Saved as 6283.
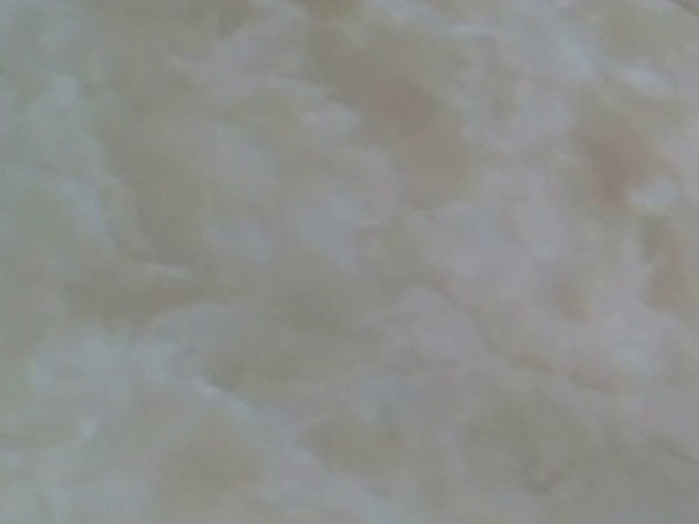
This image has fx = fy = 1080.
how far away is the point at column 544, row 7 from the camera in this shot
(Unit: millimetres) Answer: About 445 millimeters
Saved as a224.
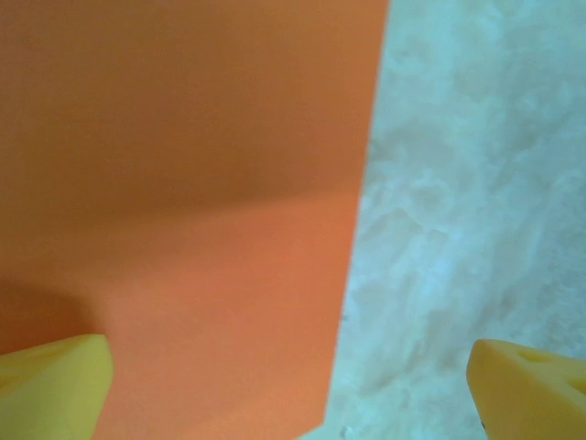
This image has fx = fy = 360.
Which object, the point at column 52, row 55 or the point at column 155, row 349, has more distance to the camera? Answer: The point at column 155, row 349
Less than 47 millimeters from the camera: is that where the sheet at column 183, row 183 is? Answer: No
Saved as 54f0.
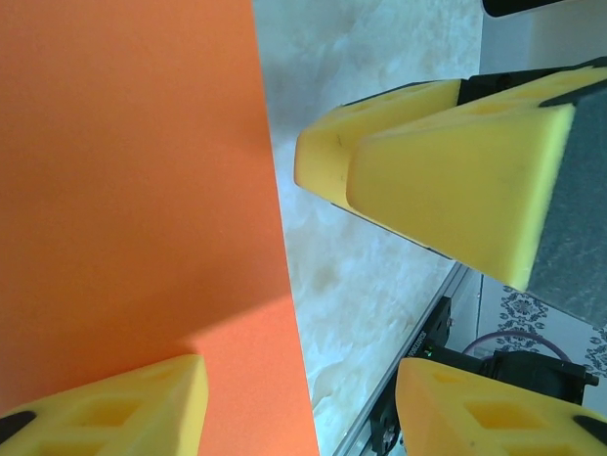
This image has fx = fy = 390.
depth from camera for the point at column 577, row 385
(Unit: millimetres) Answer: About 301 millimeters
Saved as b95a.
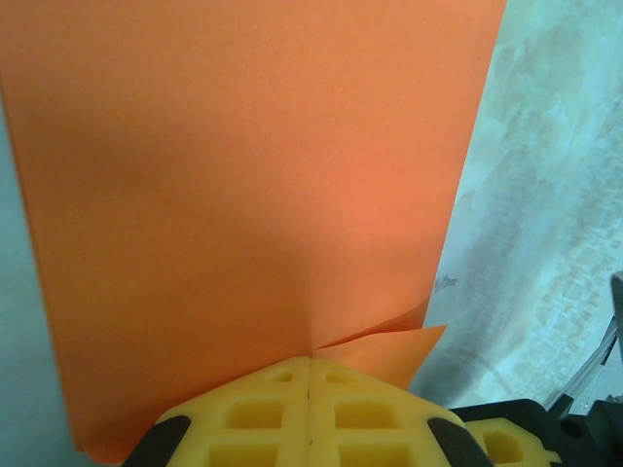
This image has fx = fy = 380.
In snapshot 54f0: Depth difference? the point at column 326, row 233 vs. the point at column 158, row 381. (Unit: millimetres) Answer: About 153 millimeters
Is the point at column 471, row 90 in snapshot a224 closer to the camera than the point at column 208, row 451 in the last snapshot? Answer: No
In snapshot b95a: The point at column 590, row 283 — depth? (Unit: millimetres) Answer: About 294 millimeters
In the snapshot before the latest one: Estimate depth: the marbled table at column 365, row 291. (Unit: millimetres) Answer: About 286 millimeters
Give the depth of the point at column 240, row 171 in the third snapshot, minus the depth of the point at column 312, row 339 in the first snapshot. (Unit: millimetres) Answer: -254 millimeters
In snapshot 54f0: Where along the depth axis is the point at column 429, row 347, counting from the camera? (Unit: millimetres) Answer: About 404 millimeters
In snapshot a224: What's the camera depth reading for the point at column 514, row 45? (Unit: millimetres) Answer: About 176 millimeters
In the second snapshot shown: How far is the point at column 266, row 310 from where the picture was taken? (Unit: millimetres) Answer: About 131 millimeters
